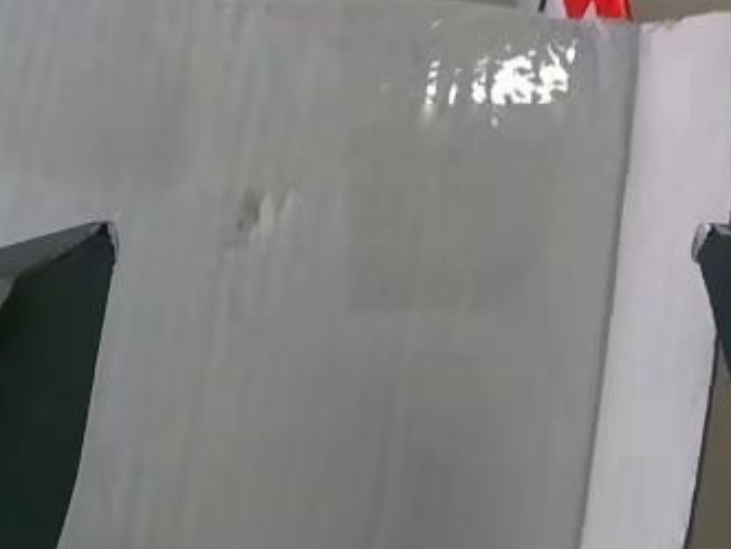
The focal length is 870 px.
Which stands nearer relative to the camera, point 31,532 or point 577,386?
point 31,532

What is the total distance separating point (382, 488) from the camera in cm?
14.4

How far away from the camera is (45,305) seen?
0.082 meters

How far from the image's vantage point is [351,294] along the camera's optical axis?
0.146 metres

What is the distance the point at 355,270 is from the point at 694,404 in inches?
2.21

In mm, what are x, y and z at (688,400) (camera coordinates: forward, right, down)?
(133, 48, 19)

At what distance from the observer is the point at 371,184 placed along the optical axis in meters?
0.148

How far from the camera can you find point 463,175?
15.0 cm

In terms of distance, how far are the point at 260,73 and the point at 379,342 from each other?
50 millimetres

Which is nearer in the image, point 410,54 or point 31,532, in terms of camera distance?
point 31,532

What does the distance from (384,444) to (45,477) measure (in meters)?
0.072

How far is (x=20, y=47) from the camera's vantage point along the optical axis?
0.145 meters

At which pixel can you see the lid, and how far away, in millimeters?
(293,342), 145 millimeters

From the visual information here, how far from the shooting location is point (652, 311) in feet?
0.469

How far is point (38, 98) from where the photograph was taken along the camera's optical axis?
0.144 meters

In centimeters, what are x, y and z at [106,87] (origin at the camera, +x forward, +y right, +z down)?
(14.5, -4.4, -3.2)

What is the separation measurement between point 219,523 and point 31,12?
0.301ft
